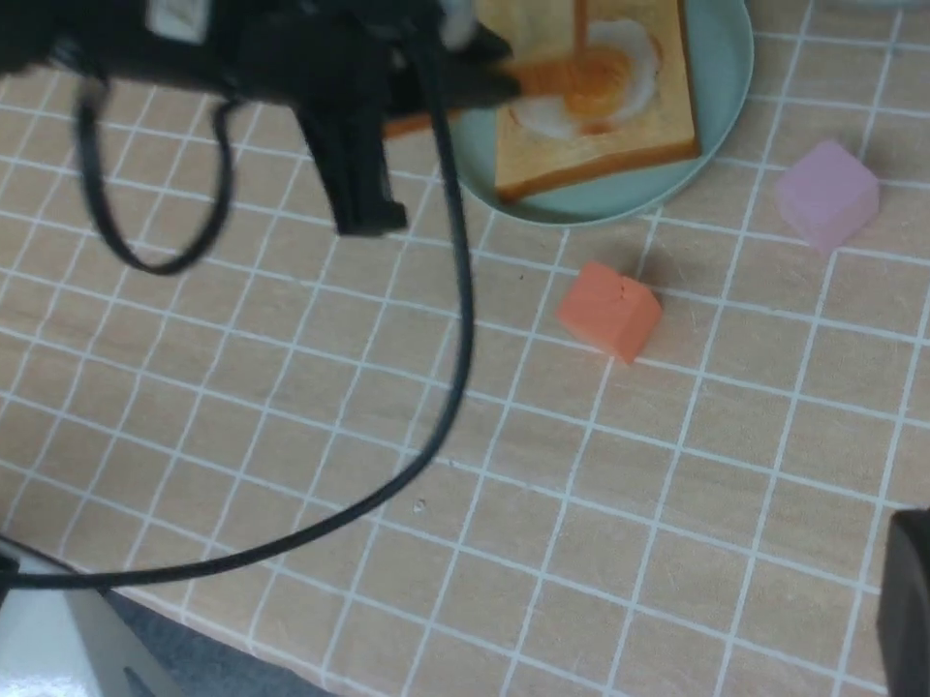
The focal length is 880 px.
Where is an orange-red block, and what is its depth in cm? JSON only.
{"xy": [610, 310], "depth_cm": 42.8}
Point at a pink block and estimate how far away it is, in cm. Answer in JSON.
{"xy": [825, 194], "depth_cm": 41.6}
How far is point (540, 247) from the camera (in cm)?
49.1
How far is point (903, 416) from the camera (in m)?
0.408
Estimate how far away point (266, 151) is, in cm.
56.8
